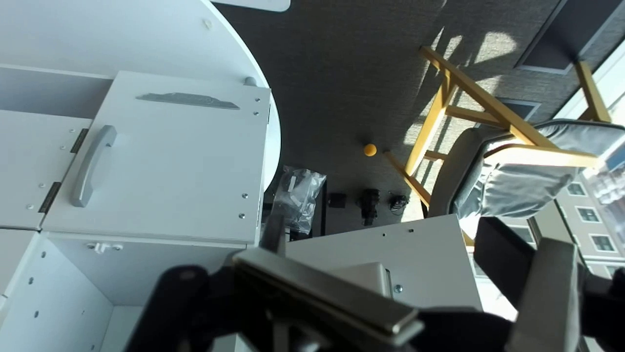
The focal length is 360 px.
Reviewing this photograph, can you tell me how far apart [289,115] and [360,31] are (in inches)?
21.81

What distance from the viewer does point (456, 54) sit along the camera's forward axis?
1539mm

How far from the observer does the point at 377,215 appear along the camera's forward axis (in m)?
2.393

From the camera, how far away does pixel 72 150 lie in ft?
1.629

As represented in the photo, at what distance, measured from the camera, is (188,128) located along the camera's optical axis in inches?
21.36

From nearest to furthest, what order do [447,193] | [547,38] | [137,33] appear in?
[137,33] → [447,193] → [547,38]

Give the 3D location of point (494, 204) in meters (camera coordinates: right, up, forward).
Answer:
(0.900, -0.131, 1.791)

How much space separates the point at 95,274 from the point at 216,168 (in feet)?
0.795

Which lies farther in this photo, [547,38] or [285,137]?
[285,137]

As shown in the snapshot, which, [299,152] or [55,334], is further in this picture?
[299,152]

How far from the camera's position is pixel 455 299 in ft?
1.155

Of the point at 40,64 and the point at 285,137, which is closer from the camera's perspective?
the point at 40,64

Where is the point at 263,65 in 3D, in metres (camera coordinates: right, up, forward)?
(-0.223, 0.495, 1.573)

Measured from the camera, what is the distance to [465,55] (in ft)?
5.082

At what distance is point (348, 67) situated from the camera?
1.586 meters

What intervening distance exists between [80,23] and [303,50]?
102.0cm

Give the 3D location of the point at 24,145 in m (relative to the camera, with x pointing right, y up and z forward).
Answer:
(-0.400, 0.045, 0.494)

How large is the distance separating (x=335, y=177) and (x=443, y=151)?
0.653m

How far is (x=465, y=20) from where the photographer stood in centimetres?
141.8

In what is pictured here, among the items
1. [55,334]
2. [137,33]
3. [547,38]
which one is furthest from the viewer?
[547,38]

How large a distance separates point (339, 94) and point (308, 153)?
45.2 centimetres

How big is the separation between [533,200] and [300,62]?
1.310 m

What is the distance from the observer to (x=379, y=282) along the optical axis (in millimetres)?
361
